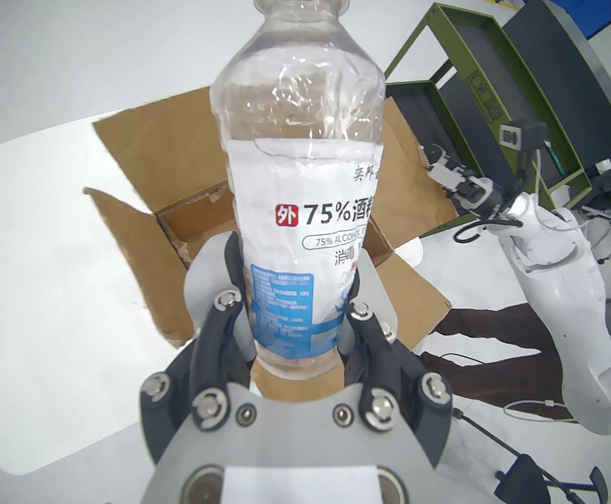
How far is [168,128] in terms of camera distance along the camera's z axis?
25.3cm

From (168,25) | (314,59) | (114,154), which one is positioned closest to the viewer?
(314,59)

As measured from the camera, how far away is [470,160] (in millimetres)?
1009

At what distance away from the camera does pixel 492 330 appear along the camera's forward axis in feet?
2.945

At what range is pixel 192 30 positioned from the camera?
4.051 feet

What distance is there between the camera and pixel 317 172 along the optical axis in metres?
0.070

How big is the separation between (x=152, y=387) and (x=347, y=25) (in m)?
2.392

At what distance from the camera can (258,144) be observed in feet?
0.227

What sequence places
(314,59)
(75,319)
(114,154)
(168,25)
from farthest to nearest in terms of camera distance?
(168,25)
(75,319)
(114,154)
(314,59)

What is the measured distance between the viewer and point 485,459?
1.280 m

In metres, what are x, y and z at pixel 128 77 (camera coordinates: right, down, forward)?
(-0.849, -0.892, 1.075)

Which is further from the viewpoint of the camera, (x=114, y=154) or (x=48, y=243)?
(x=48, y=243)

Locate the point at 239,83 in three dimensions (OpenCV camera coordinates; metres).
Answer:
(-0.017, -0.051, 0.067)

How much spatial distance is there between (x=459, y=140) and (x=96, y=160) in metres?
1.342

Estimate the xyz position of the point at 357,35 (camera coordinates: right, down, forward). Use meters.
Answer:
(0.467, -1.656, 1.628)

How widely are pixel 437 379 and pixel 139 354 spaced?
483mm

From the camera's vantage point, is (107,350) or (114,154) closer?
(114,154)

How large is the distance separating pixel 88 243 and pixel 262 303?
0.482m

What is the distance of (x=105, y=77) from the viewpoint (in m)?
1.041

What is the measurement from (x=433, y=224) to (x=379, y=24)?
2310 millimetres

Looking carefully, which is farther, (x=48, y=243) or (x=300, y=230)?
(x=48, y=243)

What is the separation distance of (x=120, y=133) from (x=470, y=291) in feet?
6.019

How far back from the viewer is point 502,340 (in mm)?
871
